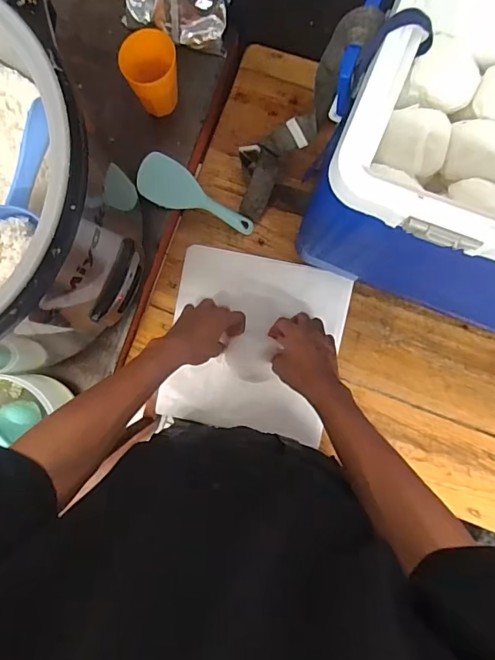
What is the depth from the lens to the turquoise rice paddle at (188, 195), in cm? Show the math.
Opposite edges: (139, 166), (251, 233)
Actual span across the line of sight ≈ 19.5 cm
Span in the image = √((251 − 139)² + (233 − 166)²) = 131 px
Focal length ≈ 460 px
Distance = focal length × actual span / span in the image = 460 × 19.5 / 131 = 68.5 cm
